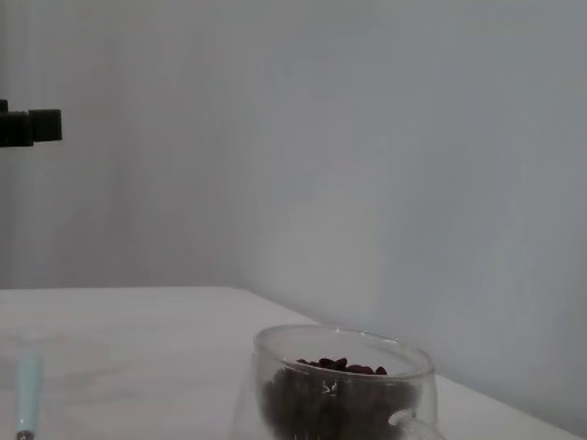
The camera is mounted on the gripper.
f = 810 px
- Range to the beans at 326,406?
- 356 mm
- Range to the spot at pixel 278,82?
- 777 mm
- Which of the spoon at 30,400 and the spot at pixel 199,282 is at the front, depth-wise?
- the spoon at 30,400
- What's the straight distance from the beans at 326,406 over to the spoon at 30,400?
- 134 mm
